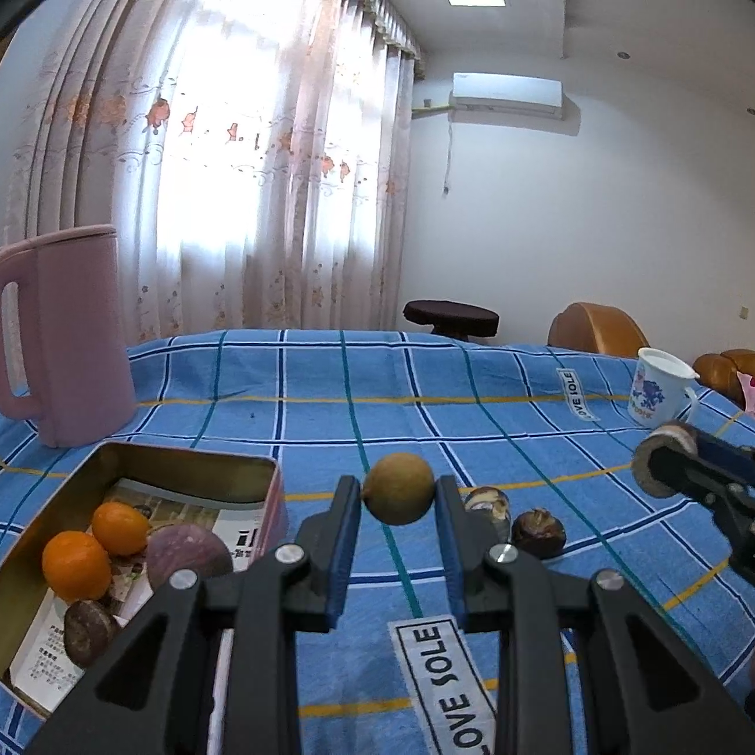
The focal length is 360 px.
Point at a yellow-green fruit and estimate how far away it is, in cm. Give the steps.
Position in the image: (399, 483)
Endpoints: (398, 452), (398, 525)
Span in pixels = 525 - 452 = 73 px
True span ≈ 2.5 cm
Distance from the camera = focal length × true span / span in pixels = 360 × 2.5 / 73 = 12.3 cm
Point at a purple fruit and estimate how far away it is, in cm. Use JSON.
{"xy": [176, 546], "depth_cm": 13.3}
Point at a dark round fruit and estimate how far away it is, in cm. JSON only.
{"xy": [538, 533], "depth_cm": 21.0}
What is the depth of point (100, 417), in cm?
27.1
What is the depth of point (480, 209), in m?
2.274
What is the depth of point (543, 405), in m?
0.444
